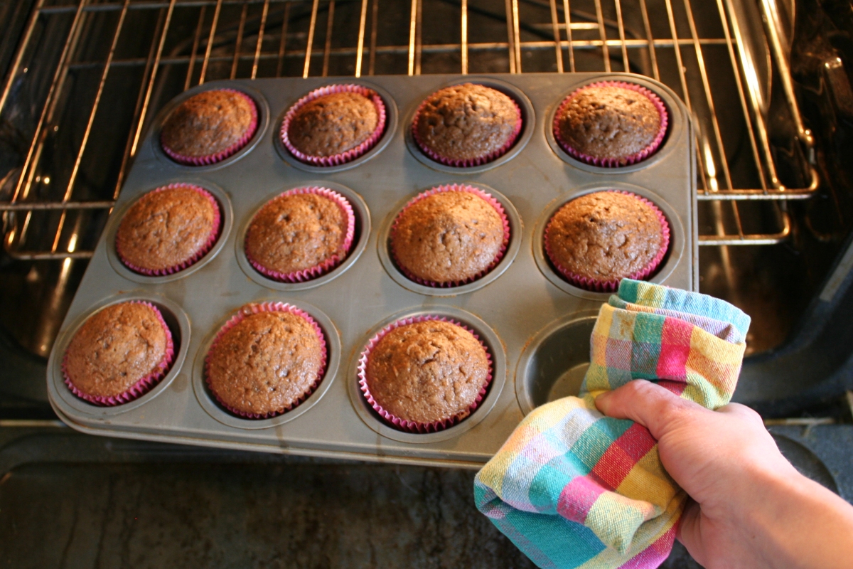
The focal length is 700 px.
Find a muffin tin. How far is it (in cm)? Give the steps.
Position in the image: (369, 278)
Edges: (52, 360), (691, 191)
Apparent size = sqrt((691 - 52)**2 + (360 - 191)**2) = 661 px
Real size ~ 35.9 cm
Distance = focal length * real size / apparent size = 700 * 35.9 / 661 = 38.0 cm
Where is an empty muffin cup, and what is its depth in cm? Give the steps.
Position in the image: (554, 363)
Edges: (521, 410), (589, 316)
Apparent size = sqrt((589 - 521)**2 + (410 - 316)**2) = 116 px
Real size ~ 6.1 cm
Distance = focal length * real size / apparent size = 700 * 6.1 / 116 = 36.8 cm
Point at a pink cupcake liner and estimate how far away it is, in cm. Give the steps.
Position in the image: (414, 424)
Edges: (358, 360), (481, 400)
Apparent size = sqrt((481 - 358)**2 + (400 - 360)**2) = 129 px
Real size ~ 6.5 cm
Distance = focal length * real size / apparent size = 700 * 6.5 / 129 = 35.3 cm
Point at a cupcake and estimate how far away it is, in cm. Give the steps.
Position in the image: (425, 373)
Edges: (360, 376), (490, 369)
Apparent size = sqrt((490 - 360)**2 + (376 - 369)**2) = 130 px
Real size ~ 6.5 cm
Distance = focal length * real size / apparent size = 700 * 6.5 / 130 = 35.0 cm
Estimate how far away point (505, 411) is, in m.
0.340
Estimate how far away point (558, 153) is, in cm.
40.3
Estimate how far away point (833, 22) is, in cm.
37.0
